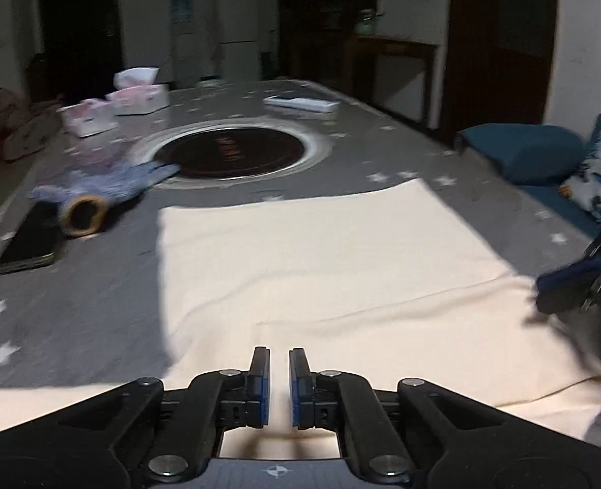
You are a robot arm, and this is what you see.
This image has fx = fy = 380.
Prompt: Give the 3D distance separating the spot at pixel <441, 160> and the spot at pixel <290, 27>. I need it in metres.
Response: 4.553 metres.

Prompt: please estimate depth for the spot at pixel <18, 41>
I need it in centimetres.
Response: 274.2 centimetres.

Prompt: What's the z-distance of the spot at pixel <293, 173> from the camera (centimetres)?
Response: 47.6 centimetres.

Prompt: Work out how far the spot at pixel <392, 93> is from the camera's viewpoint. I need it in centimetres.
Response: 292.6 centimetres.

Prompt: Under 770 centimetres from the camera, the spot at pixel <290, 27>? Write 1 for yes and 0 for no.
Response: 1

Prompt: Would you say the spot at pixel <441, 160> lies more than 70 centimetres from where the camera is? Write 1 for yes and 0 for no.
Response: 0

